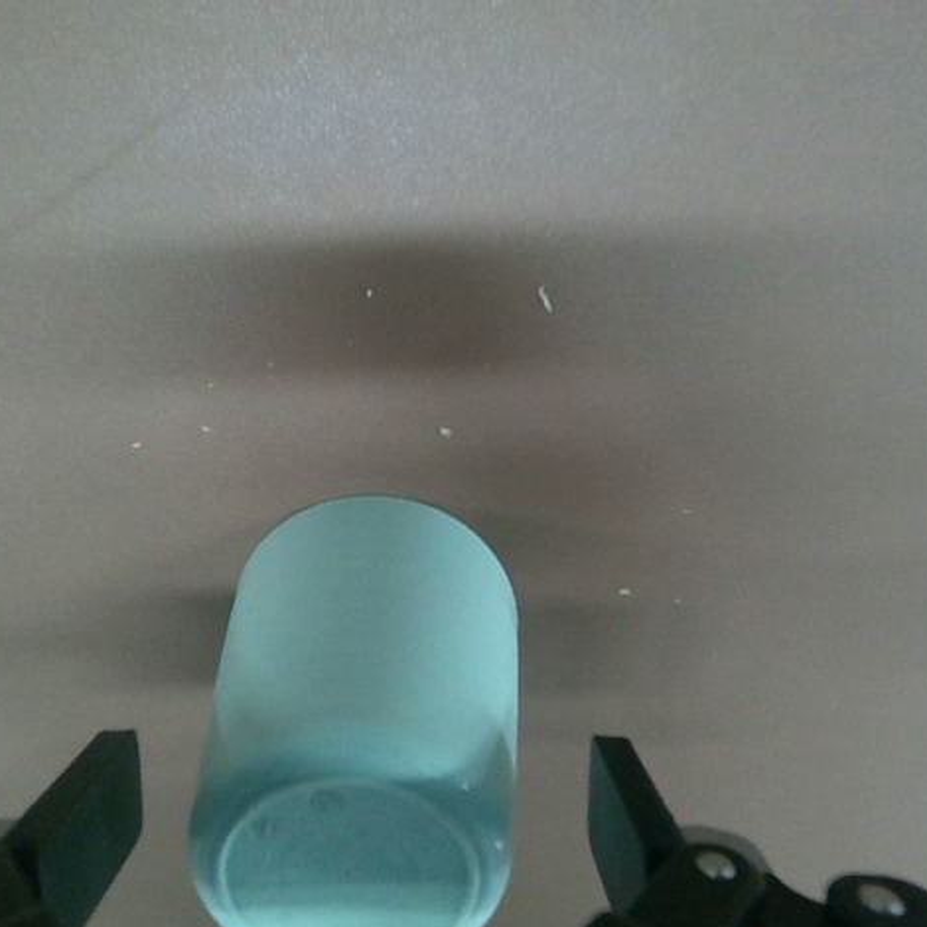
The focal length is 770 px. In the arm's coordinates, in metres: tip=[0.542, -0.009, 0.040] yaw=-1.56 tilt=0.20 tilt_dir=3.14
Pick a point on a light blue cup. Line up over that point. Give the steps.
Light blue cup: at (354, 817)
Spot straight below the gripper: (372, 754)
Offset right in the image ≈ 0.000 m
Offset up in the image ≈ 0.017 m (as if seen from straight overhead; perspective puts the point's pixel below the landing spot)
Image right, in the arm's axes = (cos(yaw), sin(yaw)) = (cos(-1.56), sin(-1.56)) = (0.011, -1.000)
Image up, in the arm's axes = (-sin(yaw), cos(yaw)) = (1.000, 0.011)
Move = offset right × image right + offset up × image up = 0.000 × (0.011, -1.000) + 0.017 × (1.000, 0.011) = (0.017, 0.000) m
New position = tip + move = (0.542, -0.009) + (0.017, 0.000) = (0.559, -0.009) m
Distance to move = √(0.017² + 0.000²) = 0.017 m
Lined up before the move (within 0.02 m)? 0.017 < 0.02, so yes
